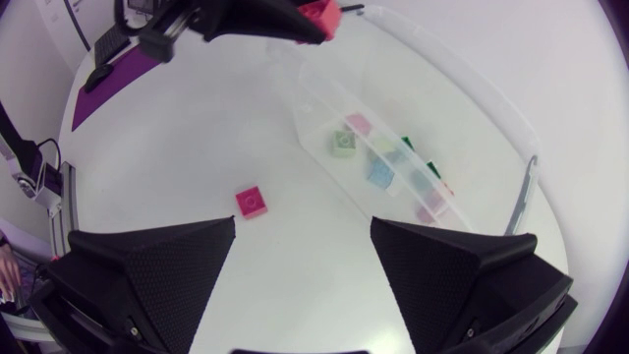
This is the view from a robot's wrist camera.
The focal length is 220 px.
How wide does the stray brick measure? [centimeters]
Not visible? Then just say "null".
To fit around the stray brick, the fingers should spread 3cm.

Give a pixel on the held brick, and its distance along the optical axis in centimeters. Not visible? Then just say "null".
x=319, y=18, 13cm

